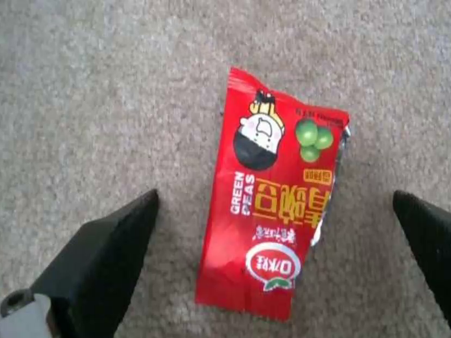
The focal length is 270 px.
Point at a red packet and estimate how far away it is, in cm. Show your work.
Pixel: (280, 142)
Edge pixels: (213, 185), (324, 207)
Size in pixels = √((324 − 213)² + (207 − 185)²) = 113 px
True size ≈ 4.4 cm
Distance from the camera = focal length × true size ÷ size in pixels = 270 × 4.4 ÷ 113 = 10.5 cm
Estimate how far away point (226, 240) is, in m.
0.10
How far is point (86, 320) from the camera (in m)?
0.07
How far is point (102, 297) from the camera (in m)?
0.08
